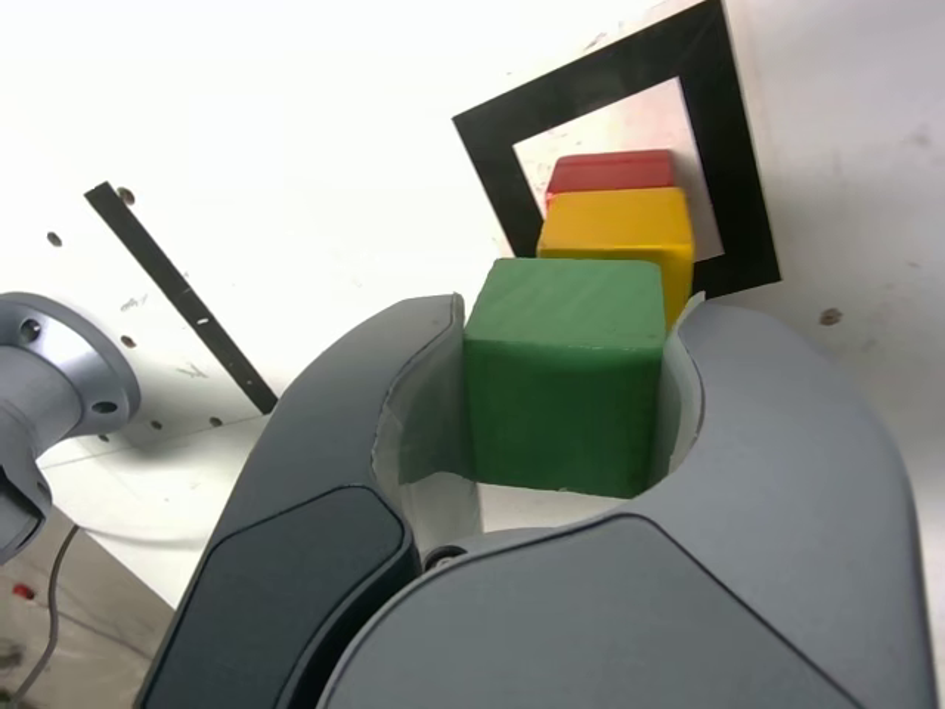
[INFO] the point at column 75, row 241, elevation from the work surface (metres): 0.00
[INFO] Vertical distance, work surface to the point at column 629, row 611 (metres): 0.19
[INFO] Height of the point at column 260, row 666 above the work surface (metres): 0.20
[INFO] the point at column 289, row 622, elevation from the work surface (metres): 0.20
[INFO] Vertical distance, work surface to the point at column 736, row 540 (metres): 0.18
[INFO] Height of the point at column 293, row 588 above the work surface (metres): 0.19
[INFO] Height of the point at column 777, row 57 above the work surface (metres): 0.00
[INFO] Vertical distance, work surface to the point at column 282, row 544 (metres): 0.19
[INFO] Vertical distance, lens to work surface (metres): 0.22
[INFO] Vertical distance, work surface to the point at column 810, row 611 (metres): 0.19
